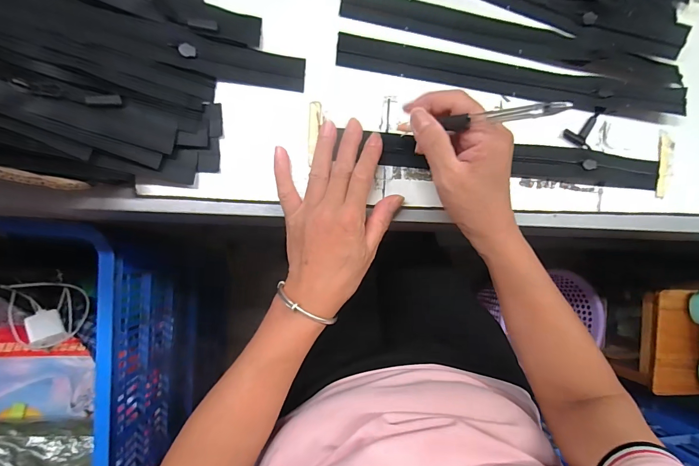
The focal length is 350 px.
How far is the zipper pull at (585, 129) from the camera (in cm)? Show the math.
Opposite edges: (597, 106), (580, 147)
Actual span ≈ 4.5 cm
Span in pixels = √((597 − 580)² + (147 − 106)²) = 44 px
Distance from the camera = focal length × actual span / span in pixels = 350 × 4.5 / 44 = 35.8 cm
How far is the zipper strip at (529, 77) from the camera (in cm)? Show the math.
Opposite edges: (336, 51), (686, 108)
Actual span ≈ 34.9 cm
Span in pixels = √((686 − 336)² + (108 − 51)²) = 355 px
Distance from the camera = focal length × actual span / span in pixels = 350 × 34.9 / 355 = 34.4 cm
